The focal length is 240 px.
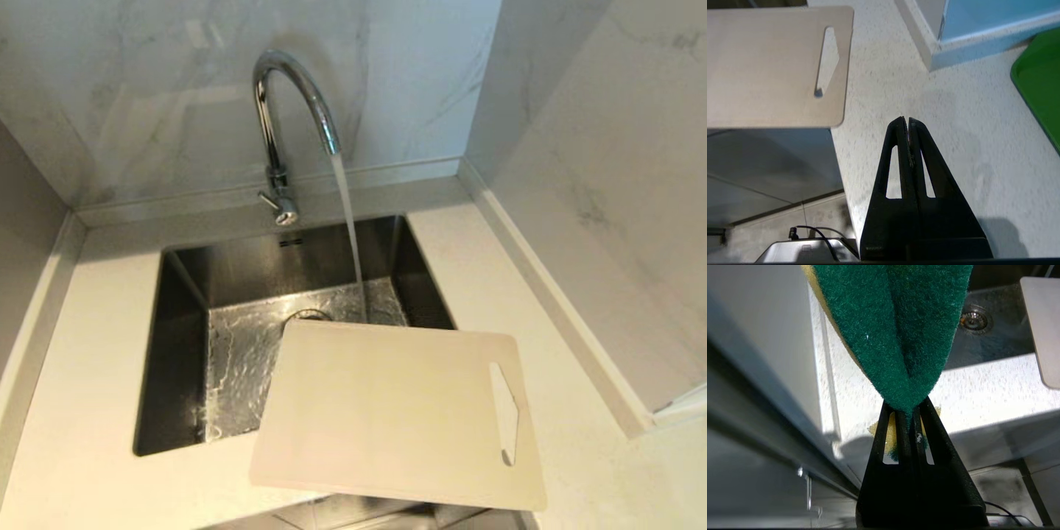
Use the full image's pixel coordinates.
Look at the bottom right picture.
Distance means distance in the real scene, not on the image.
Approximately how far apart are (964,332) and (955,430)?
0.45m

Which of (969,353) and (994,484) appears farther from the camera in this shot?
(994,484)

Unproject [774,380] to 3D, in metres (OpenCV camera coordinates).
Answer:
(-0.079, -0.012, 0.173)

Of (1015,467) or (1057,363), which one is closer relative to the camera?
(1057,363)

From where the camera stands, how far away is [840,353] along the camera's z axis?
390 millimetres

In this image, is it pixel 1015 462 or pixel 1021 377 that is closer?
pixel 1021 377

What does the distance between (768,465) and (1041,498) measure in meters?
1.14

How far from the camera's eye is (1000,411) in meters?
0.35

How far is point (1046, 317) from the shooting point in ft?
1.38

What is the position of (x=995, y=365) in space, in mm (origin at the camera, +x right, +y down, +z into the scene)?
(180, -51, 378)

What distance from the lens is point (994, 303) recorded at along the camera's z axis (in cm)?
74.9

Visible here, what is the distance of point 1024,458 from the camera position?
1.03 m

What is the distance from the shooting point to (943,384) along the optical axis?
368 millimetres

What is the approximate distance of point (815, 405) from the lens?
270mm

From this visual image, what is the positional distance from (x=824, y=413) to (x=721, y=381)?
0.418ft

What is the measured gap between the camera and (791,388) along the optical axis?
195 millimetres
